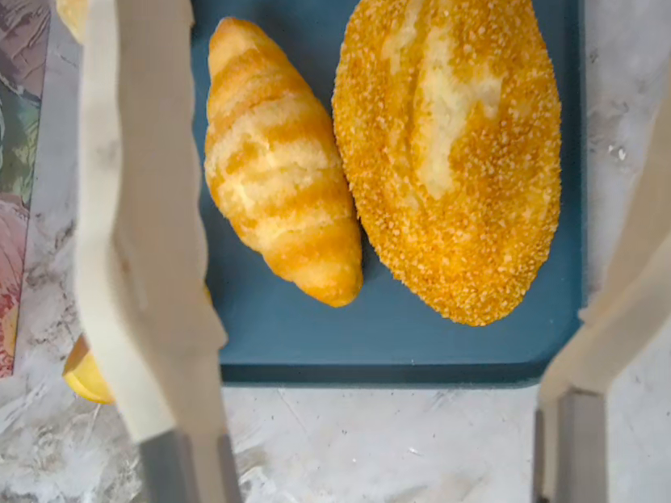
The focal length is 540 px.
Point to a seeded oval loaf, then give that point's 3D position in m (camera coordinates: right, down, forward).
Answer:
[446,122], at (0.045, -0.048, 0.216)

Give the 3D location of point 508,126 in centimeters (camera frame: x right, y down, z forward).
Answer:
(7.1, -4.7, 21.5)

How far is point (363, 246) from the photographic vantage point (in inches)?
11.13

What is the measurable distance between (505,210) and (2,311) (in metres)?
0.283

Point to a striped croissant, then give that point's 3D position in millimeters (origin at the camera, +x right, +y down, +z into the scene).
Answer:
(281, 166), at (-22, -35, 251)

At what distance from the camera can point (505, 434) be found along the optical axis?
25.7 cm

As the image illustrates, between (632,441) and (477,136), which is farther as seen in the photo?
(632,441)

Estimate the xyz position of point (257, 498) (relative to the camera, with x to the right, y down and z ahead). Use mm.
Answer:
(-41, 127, 298)

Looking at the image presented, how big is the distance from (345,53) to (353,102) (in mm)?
26

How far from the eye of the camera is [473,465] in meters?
0.261

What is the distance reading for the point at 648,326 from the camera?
0.224 feet

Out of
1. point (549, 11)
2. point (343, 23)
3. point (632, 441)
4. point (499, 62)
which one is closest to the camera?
point (499, 62)

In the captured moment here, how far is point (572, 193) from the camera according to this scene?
0.251 m

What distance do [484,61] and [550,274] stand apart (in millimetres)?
100

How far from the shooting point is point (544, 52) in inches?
9.09

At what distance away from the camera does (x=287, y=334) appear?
29.4 cm

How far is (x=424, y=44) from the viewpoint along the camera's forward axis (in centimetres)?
21.9

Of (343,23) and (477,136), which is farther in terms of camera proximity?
(343,23)

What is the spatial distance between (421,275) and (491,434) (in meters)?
0.089
